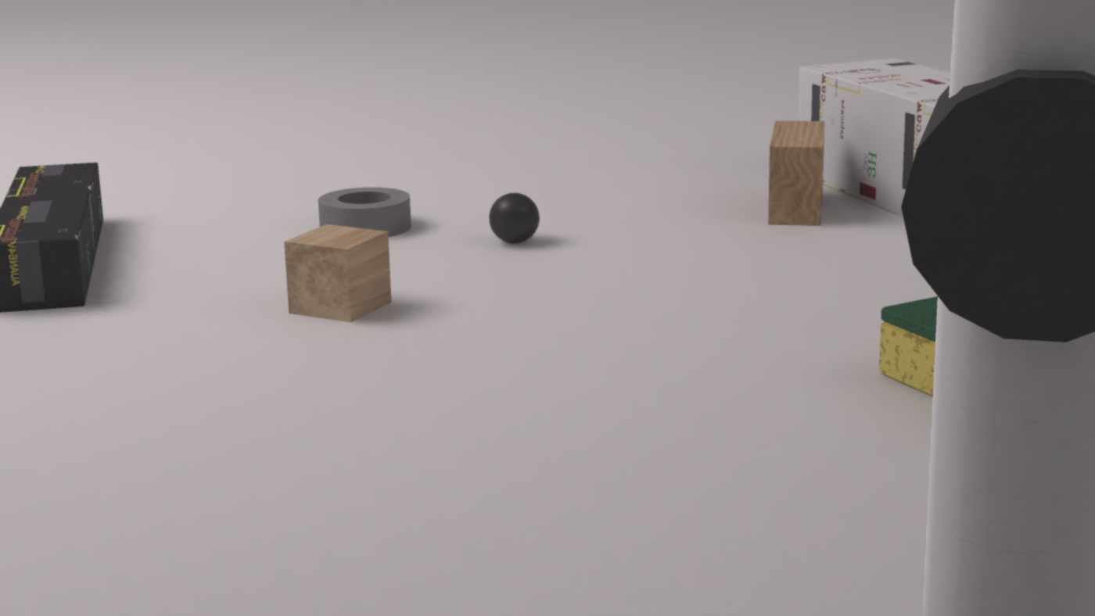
**Question:** Camera distance of the block at (x=796, y=173)?
**Answer:** 103.4cm

**Question:** Does the cube at (x=338, y=272) fall at a range of less than 200cm from the camera?
**Answer:** Yes

**Question:** The box at (x=49, y=236) and pixel (x=926, y=354): which one is nearer to the camera?
**Answer:** Pixel (x=926, y=354)

**Question:** Find the distance between pixel (x=424, y=263) and the camera.
**Answer:** 97.9cm

**Question:** Depth comparison between pixel (x=142, y=356) and pixel (x=110, y=152): which is farther?
**Answer:** Pixel (x=110, y=152)

